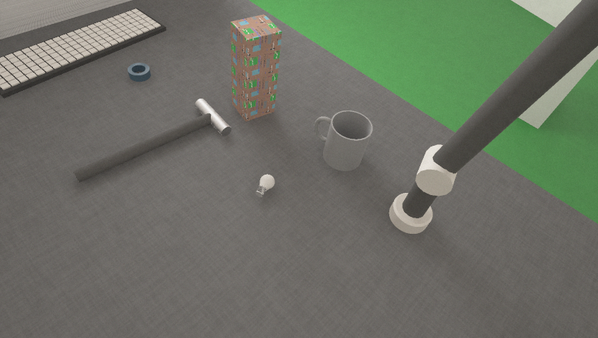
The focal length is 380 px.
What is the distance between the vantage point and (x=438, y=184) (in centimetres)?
63.1

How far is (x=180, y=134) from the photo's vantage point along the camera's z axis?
2.677ft

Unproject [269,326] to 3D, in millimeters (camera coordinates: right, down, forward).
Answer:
(-47, 251, 605)

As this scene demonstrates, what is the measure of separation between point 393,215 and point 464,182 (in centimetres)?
22.1

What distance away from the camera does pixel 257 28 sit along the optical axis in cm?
75.1

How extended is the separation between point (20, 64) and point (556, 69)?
3.485 ft

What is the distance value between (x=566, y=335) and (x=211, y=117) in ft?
2.601

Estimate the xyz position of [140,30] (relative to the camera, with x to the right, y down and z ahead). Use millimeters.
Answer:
(-430, -377, 1035)

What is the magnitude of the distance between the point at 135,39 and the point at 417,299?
93.1 cm

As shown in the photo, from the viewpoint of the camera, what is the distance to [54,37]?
975 millimetres

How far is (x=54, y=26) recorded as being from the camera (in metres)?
1.028

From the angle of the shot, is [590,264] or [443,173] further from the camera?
[590,264]

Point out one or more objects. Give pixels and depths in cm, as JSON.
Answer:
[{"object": "box", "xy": [254, 65], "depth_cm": 77.9}, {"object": "bulb", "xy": [264, 184], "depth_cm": 75.0}, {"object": "keyboard", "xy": [73, 50], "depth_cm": 95.0}, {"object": "hammer", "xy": [156, 141], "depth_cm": 78.8}]

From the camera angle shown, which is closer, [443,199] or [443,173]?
[443,173]

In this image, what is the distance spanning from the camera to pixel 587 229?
810 mm

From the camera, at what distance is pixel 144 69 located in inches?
37.31

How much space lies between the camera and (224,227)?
27.85 inches

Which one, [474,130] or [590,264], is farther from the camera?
[590,264]
